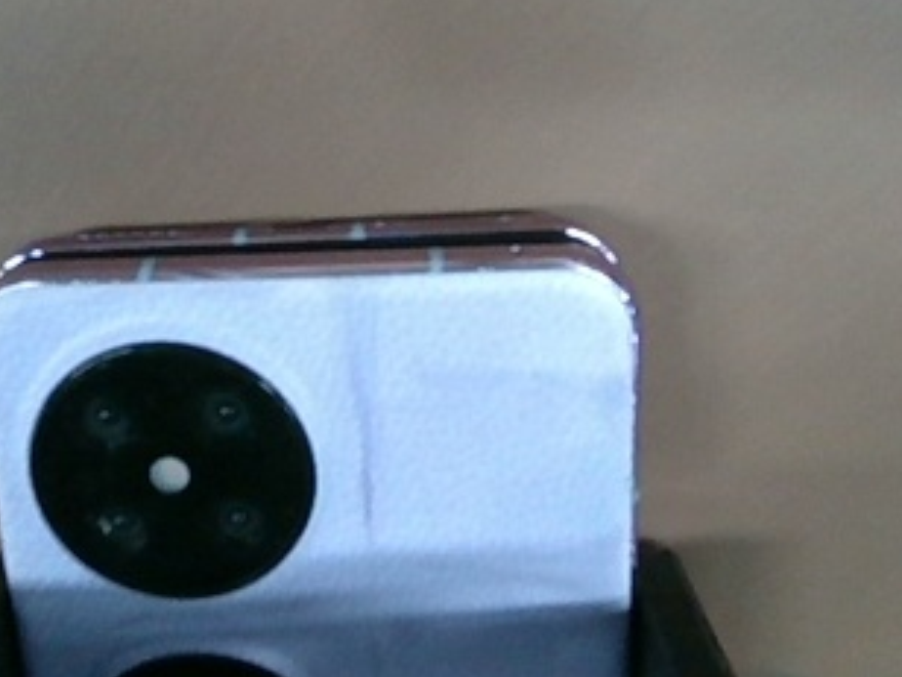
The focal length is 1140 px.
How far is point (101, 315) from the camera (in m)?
0.12
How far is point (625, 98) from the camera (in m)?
0.13
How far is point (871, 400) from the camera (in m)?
0.14
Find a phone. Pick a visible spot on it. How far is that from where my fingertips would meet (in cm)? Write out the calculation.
Where the fingertips would meet: pixel (333, 584), depth ≈ 16.4 cm
Phone: pixel (314, 461), depth ≈ 12.5 cm
Forward = object depth - fingertip depth = 12.5 - 16.4 = -3.9 cm
Right of the fingertips ≈ 0.1 cm
Down from the fingertips ≈ -2.8 cm
Straight-line distance = √(forward² + right² + down²) = √((-3.9)² + 0.1² + (-2.8)²) = 4.8 cm
